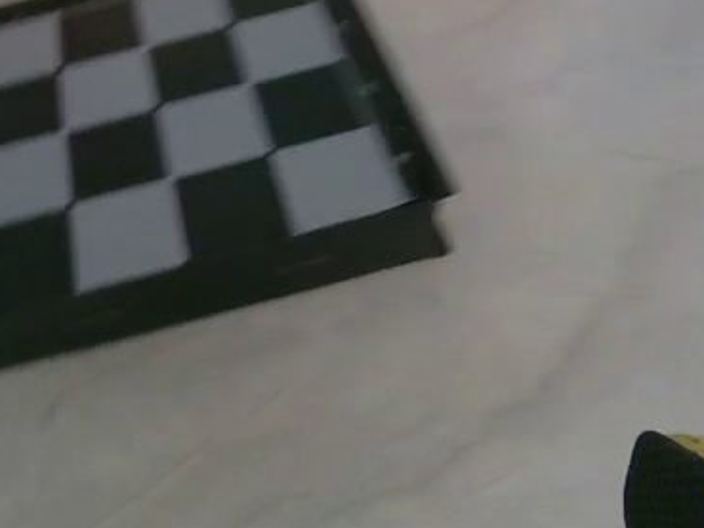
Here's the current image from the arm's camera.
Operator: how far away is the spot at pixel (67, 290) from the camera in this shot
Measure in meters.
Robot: 0.255 m
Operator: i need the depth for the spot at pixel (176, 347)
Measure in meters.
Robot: 0.288 m
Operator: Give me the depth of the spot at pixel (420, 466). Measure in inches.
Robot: 10.3 in
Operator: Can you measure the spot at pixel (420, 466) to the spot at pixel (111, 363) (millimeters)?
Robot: 121 mm
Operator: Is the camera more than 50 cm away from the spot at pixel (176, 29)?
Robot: no
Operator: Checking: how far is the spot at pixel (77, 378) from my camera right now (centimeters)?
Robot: 28.2 cm
